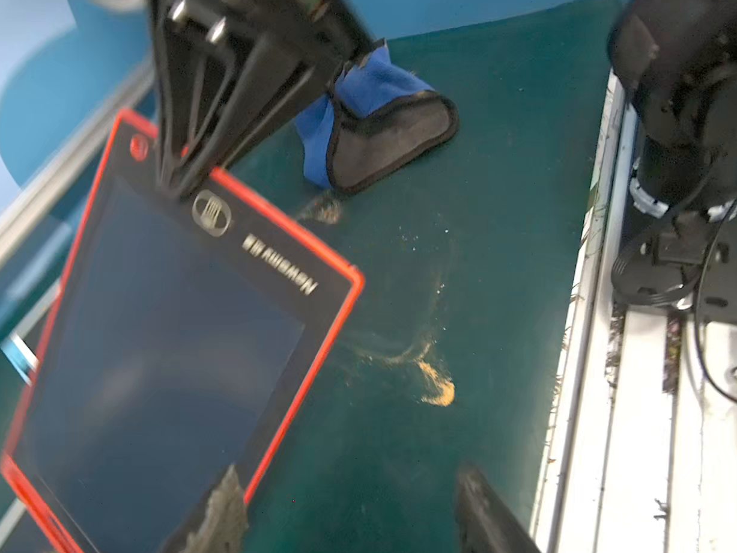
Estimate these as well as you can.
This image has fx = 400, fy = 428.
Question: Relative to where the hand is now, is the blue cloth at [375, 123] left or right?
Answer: right

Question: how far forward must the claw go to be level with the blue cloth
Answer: approx. 37.9 centimetres

